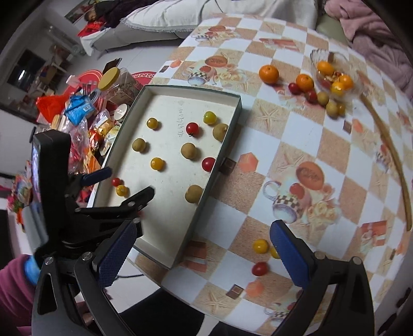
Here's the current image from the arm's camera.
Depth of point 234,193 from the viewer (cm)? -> 23.4 cm
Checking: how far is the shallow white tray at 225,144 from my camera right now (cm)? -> 22.5 cm
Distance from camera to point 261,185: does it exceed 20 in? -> no
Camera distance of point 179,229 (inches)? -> 9.6 in
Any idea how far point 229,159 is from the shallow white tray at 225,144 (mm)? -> 30 mm
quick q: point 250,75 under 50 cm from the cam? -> yes
